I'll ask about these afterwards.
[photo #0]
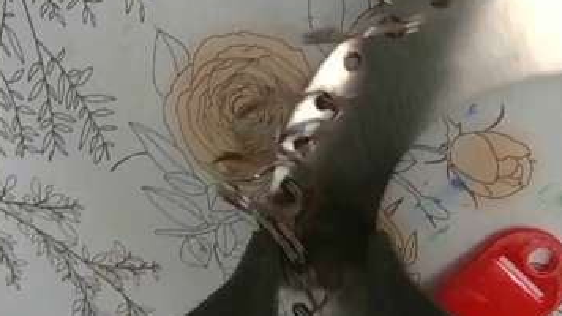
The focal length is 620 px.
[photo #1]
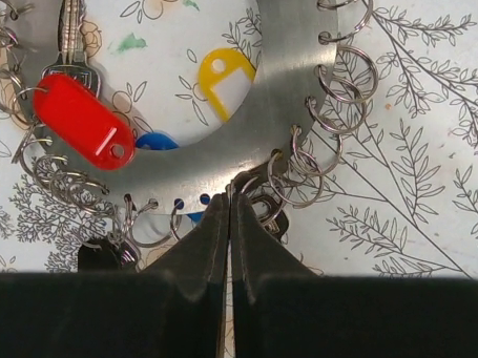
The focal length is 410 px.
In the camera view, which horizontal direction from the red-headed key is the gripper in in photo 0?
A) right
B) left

B

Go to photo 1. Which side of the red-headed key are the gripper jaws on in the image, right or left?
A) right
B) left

A

